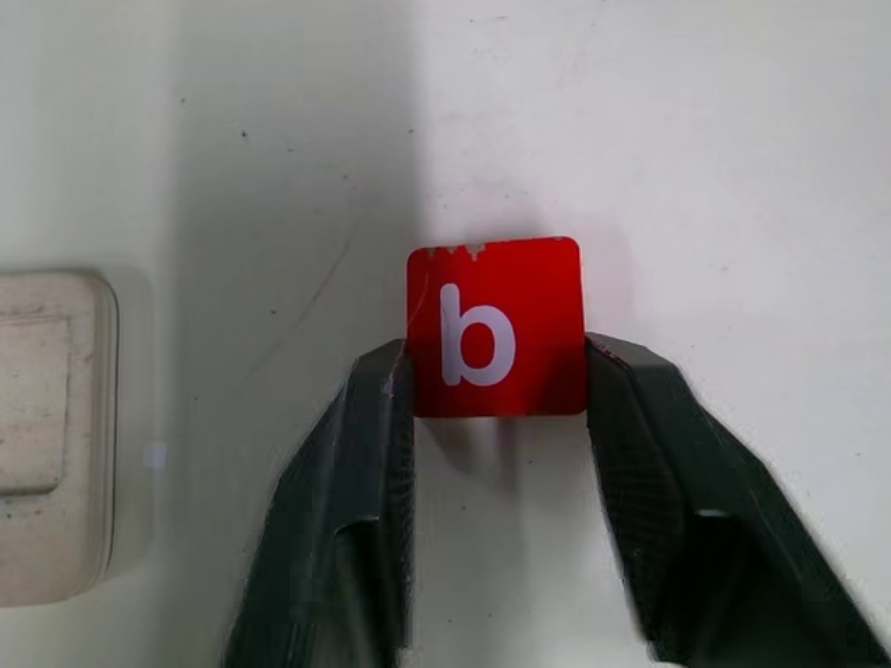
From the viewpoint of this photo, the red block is four inches away.
